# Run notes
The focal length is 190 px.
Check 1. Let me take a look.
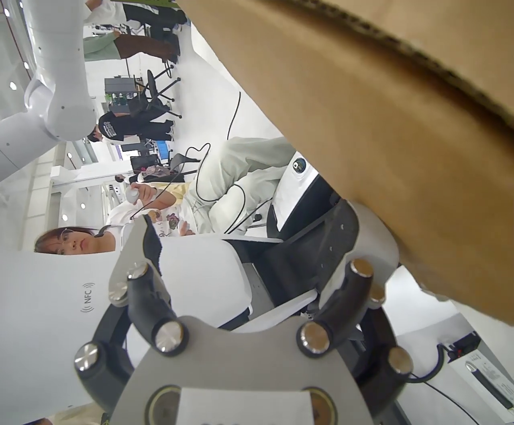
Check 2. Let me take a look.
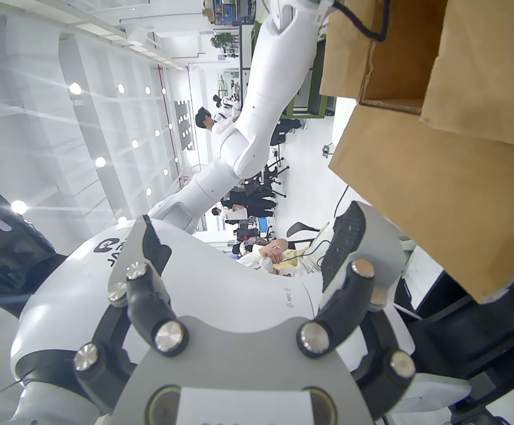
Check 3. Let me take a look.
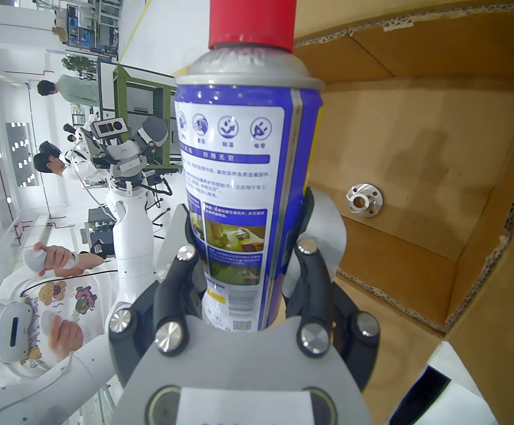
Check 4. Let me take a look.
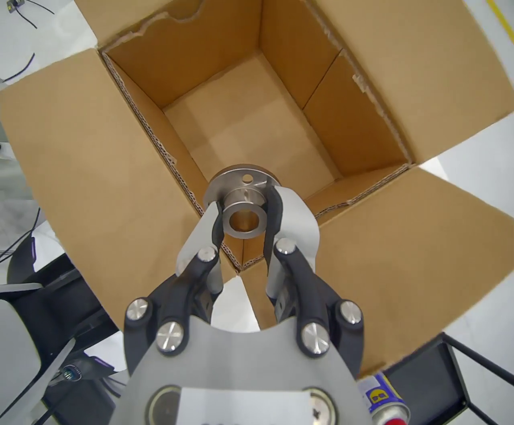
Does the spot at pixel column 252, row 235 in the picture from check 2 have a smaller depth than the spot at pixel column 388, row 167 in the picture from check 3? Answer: no
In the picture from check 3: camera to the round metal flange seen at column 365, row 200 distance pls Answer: approx. 31.0 centimetres
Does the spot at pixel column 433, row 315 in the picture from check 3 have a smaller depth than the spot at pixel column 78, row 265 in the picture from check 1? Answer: yes
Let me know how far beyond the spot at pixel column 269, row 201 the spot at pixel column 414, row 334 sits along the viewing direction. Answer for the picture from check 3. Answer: approx. 7.3 centimetres
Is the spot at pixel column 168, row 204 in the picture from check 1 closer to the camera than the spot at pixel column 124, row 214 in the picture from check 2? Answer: yes
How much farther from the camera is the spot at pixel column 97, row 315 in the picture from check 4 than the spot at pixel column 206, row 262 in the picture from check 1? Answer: 26.4 centimetres
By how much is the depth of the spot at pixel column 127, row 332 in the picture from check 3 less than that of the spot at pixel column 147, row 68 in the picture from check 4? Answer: 19.7 centimetres
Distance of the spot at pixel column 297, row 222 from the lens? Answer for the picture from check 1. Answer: approx. 68.0 centimetres
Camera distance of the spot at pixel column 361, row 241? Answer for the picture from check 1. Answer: approx. 7.8 centimetres
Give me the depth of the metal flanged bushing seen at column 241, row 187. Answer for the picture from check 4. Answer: approx. 13.0 centimetres
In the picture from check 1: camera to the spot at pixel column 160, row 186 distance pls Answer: approx. 108.2 centimetres
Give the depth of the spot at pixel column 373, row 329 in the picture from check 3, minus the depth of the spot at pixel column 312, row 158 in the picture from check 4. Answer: -29.0 centimetres
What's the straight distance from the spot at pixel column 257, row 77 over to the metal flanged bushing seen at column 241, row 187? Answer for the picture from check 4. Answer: approx. 31.9 centimetres
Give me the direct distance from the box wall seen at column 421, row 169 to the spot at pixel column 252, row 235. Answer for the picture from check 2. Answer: approx. 459.5 centimetres
